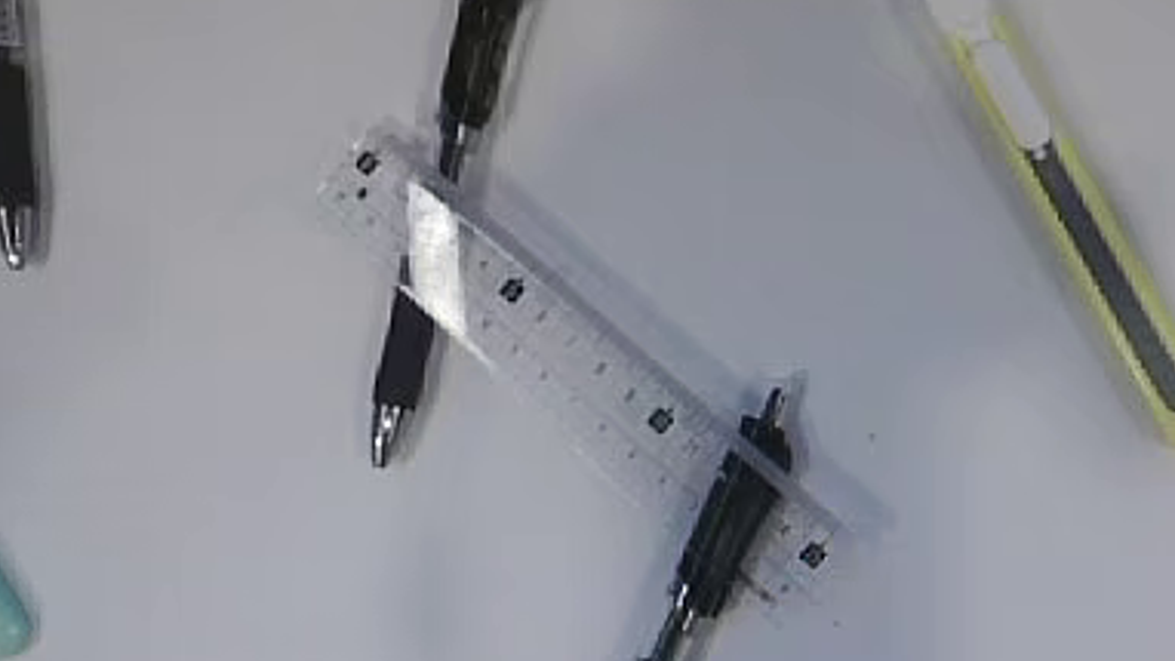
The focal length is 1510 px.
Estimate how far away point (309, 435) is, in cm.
39.1
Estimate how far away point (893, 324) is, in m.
0.371
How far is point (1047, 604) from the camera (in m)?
0.363
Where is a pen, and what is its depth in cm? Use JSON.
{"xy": [736, 505], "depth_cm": 36.2}
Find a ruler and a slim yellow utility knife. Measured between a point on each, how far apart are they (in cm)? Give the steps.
Ruler: pixel (490, 278), depth ≈ 37.4 cm
Slim yellow utility knife: pixel (1111, 278), depth ≈ 35.6 cm
Gap across the image ≈ 15.0 cm
Depth gap = 37.4 - 35.6 = 1.8 cm
Distance = sqrt(gap across the image^2 + depth gap^2) = sqrt(15.0^2 + 1.8^2) = 15.1 cm
